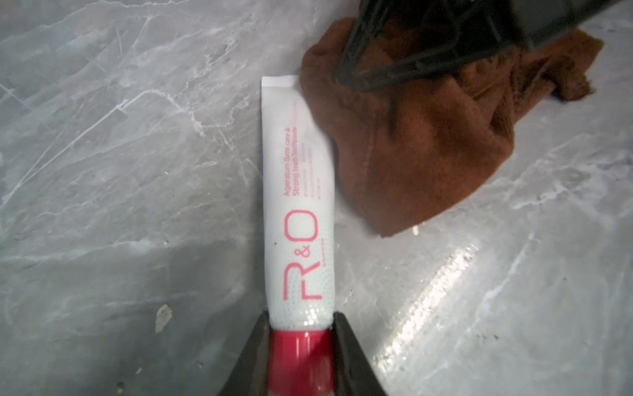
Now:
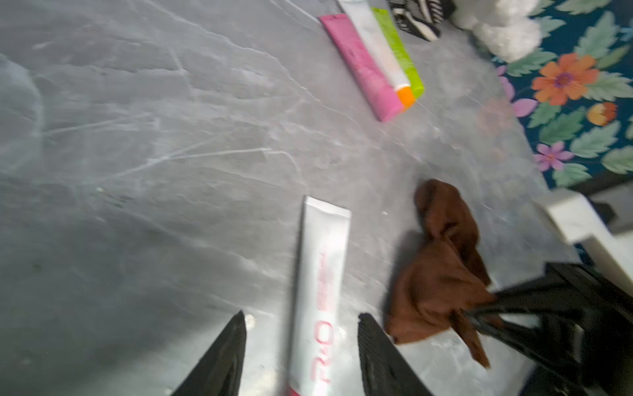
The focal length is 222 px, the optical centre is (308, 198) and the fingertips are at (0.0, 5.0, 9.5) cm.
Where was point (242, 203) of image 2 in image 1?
[112, 181]
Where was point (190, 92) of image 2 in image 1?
[22, 106]
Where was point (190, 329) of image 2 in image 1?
[96, 353]
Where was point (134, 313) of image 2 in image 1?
[32, 361]
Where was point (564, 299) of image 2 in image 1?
out of view
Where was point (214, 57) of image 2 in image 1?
[36, 54]
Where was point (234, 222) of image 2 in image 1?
[110, 208]
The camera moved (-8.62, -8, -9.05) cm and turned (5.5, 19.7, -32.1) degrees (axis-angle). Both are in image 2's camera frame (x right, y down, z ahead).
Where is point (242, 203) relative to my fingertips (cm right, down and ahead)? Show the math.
Same point in image 1: (112, 181)
Lens distortion: small
With the camera's turn undone = (112, 181) rotated by (-5.5, -19.7, 32.1) degrees = (-14, 25)
Shift in x = -14 - 242 = -256 px
Pixels from centre = -14 - 308 = -322 px
Depth = (focal length · move right - pixels from centre · move ahead) / shift = (222 · (-8.62) - (-322) · (-9.05)) / (-256) = (-1913.64 - 2914.1) / (-256) = -4827.74 / (-256) = 18.9 cm
Right of the camera = (x - centre x) · depth / focal length = (242 - 308) · 18.9 / 222 = -5.6 cm
Down from the camera = (y - centre y) · depth / focal length = (203 - 198) · 18.9 / 222 = 0.4 cm
From the fingertips = (right, down, depth) - fingertips = (-5.6, 0.4, 18.9) - (0.0, 5.0, 9.5) = (-5.6, -4.6, 9.4) cm
Between the fingers? no
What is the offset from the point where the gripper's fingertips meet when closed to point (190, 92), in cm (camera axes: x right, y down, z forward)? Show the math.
Same point in image 1: (22, 106)
Lens distortion: small
With the camera's turn undone = (22, 106) rotated by (-5.5, -19.7, 32.1) degrees = (-95, -166)
Shift in x = -95 - 190 = -285 px
Pixels from centre = -95 - 308 = -403 px
Depth = (focal length · move right - pixels from centre · move ahead) / shift = (222 · (-8.62) - (-403) · (-9.05)) / (-285) = (-1913.64 - 3647.15) / (-285) = -5560.79 / (-285) = 19.5 cm
Right of the camera ≈ -10.4 cm
Down from the camera ≈ -8.8 cm
From the fingertips = (right, down, depth) - fingertips = (-10.4, -8.8, 19.5) - (0.0, 5.0, 9.5) = (-10.4, -13.8, 10.0) cm
Between the fingers? no
